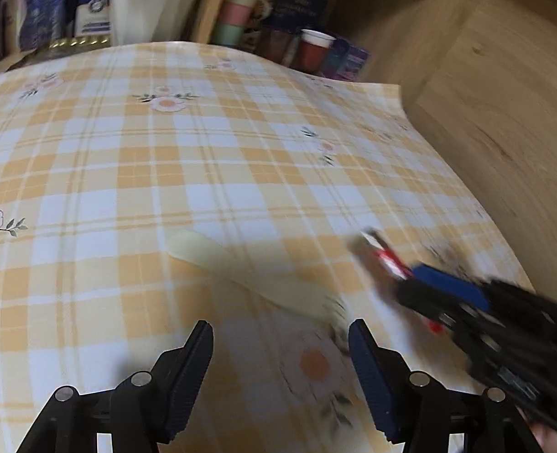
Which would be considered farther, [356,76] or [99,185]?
[356,76]

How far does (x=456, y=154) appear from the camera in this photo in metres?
0.54

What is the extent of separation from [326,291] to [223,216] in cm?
8.3

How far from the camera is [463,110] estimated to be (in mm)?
503

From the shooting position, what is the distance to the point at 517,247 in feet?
1.35

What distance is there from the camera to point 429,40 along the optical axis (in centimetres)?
46.8

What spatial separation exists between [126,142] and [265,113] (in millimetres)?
163

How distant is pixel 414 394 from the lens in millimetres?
60

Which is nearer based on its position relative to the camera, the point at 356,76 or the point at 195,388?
the point at 195,388

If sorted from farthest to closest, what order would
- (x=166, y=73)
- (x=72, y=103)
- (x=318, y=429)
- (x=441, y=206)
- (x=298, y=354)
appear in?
(x=441, y=206) > (x=166, y=73) > (x=72, y=103) > (x=298, y=354) > (x=318, y=429)

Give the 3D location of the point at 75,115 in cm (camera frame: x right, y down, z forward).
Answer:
(-19.0, -11.0, 20.0)

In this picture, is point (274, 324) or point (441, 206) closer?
point (274, 324)

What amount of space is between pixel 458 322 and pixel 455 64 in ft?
2.19

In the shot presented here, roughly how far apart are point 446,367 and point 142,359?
0.20 m

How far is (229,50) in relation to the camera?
16.11 inches

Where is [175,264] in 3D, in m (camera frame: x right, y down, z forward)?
(-0.057, 0.020, 0.148)

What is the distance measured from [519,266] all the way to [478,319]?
403 mm

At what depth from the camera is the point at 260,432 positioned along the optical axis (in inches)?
4.13

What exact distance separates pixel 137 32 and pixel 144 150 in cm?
32.0

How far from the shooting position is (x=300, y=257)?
184 millimetres

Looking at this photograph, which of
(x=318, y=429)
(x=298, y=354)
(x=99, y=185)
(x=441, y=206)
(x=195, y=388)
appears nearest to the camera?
(x=195, y=388)

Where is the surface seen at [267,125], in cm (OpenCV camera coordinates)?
(-1.2, -10.8, 28.7)

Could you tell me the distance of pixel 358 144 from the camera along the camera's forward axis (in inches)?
13.49
